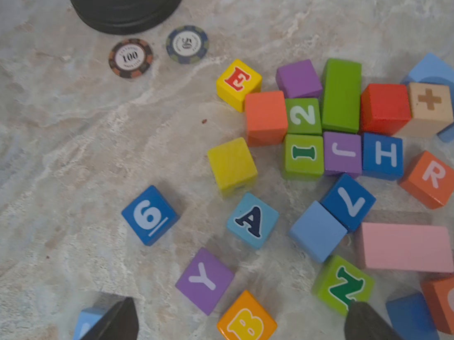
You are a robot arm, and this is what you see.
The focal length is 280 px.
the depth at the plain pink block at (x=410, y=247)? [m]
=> 0.196 m
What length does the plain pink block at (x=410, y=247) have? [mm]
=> 66 mm
